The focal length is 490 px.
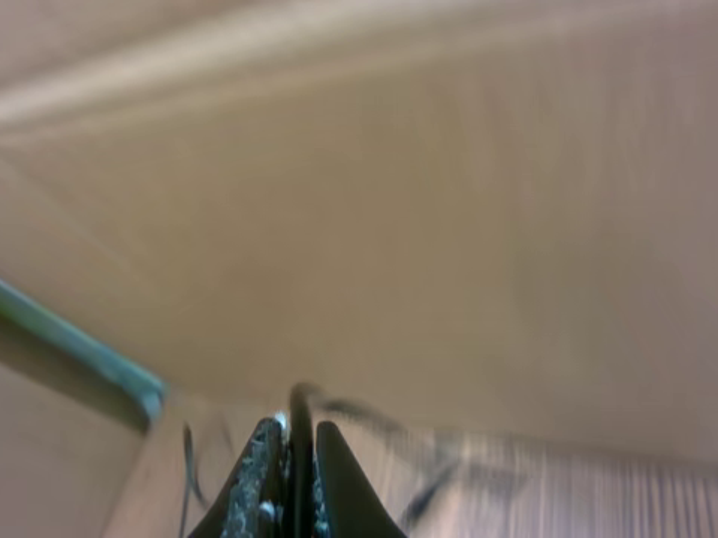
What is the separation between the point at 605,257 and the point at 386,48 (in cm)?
13.5

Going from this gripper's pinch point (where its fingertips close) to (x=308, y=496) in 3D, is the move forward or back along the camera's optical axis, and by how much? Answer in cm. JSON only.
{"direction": "back", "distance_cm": 2.3}

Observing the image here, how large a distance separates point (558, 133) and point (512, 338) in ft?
0.52

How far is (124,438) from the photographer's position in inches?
23.05

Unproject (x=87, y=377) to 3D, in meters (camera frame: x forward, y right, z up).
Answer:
(0.539, -0.318, -0.127)

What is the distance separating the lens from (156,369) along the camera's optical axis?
0.58 m

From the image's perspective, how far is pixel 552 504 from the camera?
17.41 inches

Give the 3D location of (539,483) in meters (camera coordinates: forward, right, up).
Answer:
(0.456, 0.161, -0.194)

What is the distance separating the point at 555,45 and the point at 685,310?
0.16 metres

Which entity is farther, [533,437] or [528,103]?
[533,437]

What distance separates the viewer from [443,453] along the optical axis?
1.633 feet

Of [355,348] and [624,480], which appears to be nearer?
[355,348]

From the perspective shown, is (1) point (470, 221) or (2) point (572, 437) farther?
(2) point (572, 437)

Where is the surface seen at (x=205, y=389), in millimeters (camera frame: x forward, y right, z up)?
(596, -194, -152)

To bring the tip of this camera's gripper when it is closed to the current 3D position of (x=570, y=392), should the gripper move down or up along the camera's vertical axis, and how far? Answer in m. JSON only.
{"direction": "down", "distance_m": 0.050}

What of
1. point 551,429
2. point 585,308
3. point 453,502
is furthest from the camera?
point 453,502

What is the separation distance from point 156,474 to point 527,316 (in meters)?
0.53

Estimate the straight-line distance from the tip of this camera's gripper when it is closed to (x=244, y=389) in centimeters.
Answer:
47.7

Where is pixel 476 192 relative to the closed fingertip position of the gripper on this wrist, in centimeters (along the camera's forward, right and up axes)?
(11.1, 5.8, 6.6)

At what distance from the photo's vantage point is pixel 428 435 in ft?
1.66

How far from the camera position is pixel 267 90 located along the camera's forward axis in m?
0.19

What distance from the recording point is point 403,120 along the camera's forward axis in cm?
18.5

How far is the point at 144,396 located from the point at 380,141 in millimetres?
554

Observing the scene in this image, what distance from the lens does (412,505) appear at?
18.80 inches

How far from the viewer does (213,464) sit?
0.58 meters

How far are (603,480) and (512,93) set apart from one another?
1.313 ft

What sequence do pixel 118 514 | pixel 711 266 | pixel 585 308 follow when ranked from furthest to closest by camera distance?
pixel 118 514 > pixel 585 308 > pixel 711 266
